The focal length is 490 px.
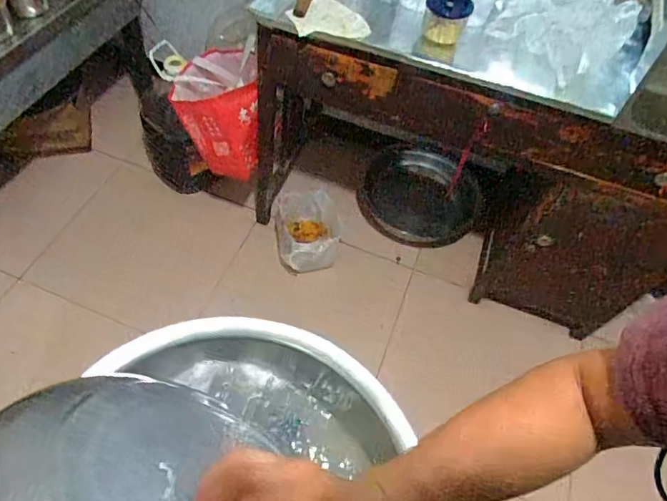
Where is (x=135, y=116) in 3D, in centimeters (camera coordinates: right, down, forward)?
(-73.9, -50.0, 178.8)

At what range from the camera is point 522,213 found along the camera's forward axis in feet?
4.457

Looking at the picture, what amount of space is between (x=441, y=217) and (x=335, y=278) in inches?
16.52

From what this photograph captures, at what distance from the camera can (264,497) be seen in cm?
32.6

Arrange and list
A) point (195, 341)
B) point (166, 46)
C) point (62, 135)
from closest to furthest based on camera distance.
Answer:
point (195, 341), point (166, 46), point (62, 135)

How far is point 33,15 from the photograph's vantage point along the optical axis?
1409mm

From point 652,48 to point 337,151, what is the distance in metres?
0.832

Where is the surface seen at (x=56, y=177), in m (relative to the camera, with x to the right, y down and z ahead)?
(-1.053, -0.277, 1.809)

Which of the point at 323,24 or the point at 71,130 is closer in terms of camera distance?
the point at 323,24

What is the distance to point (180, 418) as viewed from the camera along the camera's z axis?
17.86 inches

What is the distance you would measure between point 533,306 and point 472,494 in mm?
1318

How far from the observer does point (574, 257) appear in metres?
1.381

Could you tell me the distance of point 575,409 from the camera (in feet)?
1.368

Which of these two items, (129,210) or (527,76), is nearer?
(527,76)

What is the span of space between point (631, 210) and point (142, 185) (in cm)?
160.5

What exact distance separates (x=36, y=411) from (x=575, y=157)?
1.147 meters

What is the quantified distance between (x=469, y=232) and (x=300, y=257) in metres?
0.579

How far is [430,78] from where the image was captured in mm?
1097

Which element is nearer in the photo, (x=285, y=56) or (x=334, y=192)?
(x=285, y=56)

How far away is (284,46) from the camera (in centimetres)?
116.5

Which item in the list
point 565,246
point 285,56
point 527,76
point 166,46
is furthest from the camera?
point 166,46

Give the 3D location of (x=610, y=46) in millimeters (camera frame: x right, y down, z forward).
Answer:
(582, -428, 1065)

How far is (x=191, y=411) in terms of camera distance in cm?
47.2
